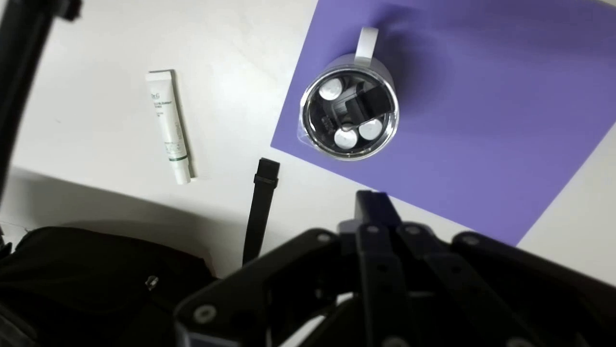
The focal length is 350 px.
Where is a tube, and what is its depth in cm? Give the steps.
Location: (168, 120)
Edges: (157, 71), (179, 184)
Size in pixels = √((179 - 157)² + (184 - 71)²) = 115 px
Real size ≈ 14.2 cm
Distance from the camera = focal length × real size / size in pixels = 350 × 14.2 / 115 = 43.2 cm
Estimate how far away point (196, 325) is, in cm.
8.2
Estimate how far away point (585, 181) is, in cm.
39.1
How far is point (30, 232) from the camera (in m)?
0.528
